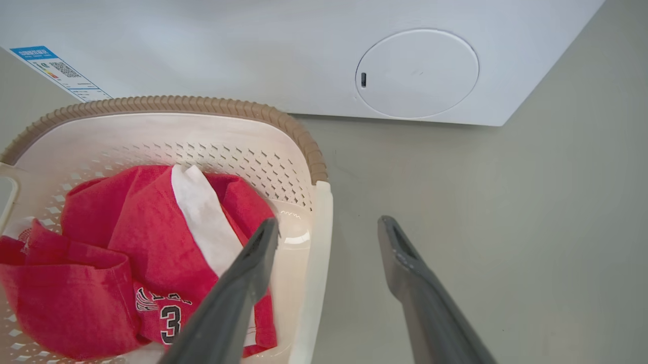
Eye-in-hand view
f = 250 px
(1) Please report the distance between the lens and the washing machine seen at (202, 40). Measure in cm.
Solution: 22.5 centimeters
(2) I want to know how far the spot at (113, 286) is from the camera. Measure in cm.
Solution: 19.4 centimeters
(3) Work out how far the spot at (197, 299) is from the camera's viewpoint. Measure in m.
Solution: 0.217 meters
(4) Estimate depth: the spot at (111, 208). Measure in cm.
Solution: 22.0 centimeters
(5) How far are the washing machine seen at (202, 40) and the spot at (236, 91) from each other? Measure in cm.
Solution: 7.3 centimeters
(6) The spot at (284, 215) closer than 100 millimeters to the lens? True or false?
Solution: False
